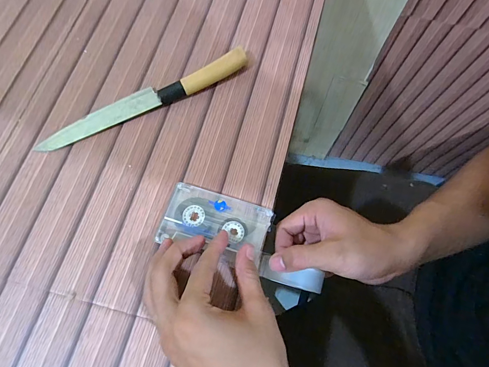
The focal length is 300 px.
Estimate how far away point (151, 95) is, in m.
0.324
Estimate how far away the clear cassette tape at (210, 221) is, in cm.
29.6
